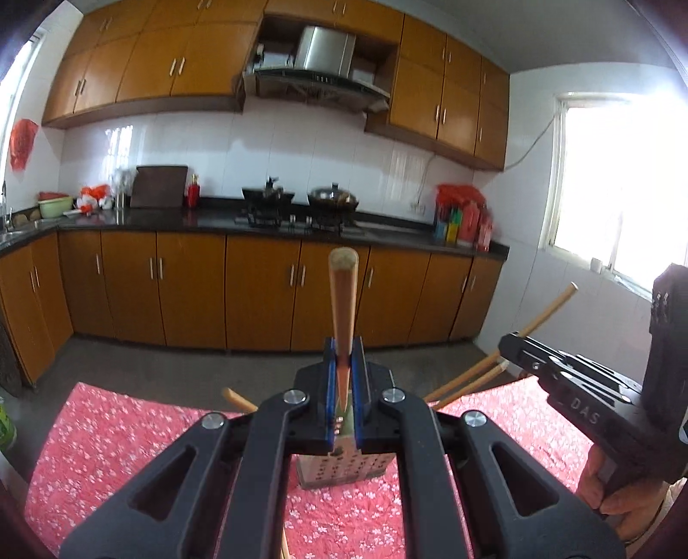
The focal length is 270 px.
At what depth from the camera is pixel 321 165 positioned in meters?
1.72

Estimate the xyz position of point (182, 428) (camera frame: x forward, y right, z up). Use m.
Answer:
(0.316, -0.255, -0.235)

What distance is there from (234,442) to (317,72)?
60.35 inches

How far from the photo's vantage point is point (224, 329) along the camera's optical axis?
1.34m

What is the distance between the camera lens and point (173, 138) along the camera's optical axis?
1.33m

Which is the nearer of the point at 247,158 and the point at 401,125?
the point at 401,125

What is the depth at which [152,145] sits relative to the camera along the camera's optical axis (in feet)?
4.25

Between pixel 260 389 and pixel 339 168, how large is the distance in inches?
59.32

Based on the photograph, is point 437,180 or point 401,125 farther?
point 437,180

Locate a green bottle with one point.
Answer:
[5, 426]

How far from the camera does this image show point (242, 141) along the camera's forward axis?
1.50 m

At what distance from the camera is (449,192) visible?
1.92 metres

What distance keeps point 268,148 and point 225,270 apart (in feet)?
2.96

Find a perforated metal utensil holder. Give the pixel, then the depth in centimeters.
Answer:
(344, 471), 27.4 centimeters

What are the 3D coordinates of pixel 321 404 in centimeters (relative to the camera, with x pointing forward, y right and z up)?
(7.6, -0.7, -3.9)

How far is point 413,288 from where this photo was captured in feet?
5.26

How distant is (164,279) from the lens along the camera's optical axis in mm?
1138

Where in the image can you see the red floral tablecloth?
[108,430]

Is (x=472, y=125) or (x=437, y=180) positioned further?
(x=437, y=180)

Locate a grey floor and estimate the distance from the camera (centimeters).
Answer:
(215,357), 138.1 centimeters

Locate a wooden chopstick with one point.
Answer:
[343,297]

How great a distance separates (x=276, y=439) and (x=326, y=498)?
332mm
